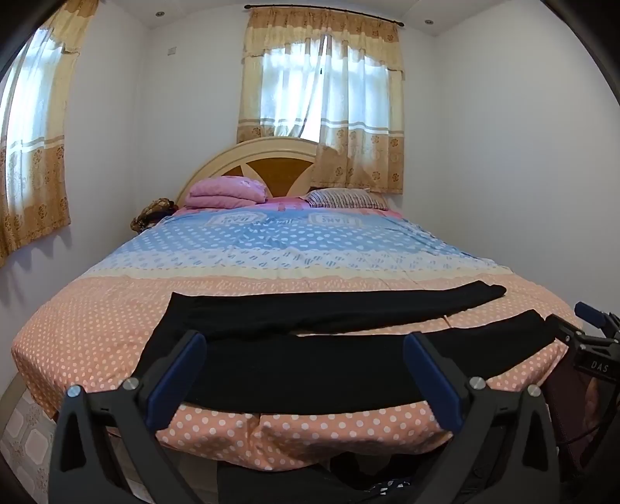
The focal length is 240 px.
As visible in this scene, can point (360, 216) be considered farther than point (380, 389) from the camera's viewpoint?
Yes

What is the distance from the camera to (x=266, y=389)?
1.007ft

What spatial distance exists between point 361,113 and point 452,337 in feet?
6.587

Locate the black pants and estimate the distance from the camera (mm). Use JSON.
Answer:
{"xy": [310, 341], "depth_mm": 390}

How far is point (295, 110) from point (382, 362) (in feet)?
6.718

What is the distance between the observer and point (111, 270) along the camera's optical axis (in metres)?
0.636

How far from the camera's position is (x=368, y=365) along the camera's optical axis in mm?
343

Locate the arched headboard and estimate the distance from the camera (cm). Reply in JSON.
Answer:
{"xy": [252, 163], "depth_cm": 187.5}

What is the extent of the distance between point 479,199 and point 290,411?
2.045 metres

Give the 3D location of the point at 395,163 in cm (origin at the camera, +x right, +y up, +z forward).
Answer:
(85.8, 95.2, 195.6)

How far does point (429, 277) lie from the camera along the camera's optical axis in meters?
0.672

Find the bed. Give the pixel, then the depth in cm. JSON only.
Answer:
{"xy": [116, 330], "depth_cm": 38.3}

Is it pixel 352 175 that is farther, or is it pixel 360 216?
pixel 352 175

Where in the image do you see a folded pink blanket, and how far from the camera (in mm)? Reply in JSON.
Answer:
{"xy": [227, 192], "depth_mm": 1563}

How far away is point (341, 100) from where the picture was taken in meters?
1.671

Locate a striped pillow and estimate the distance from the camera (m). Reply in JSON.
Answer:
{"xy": [345, 199], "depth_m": 1.730}

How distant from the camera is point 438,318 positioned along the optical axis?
1.478 ft

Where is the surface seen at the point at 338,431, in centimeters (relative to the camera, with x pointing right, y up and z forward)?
(4.7, -22.1, 26.1)

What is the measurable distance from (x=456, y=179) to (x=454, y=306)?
1.891 m

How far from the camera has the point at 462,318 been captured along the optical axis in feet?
1.433

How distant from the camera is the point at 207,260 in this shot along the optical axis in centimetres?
72.9
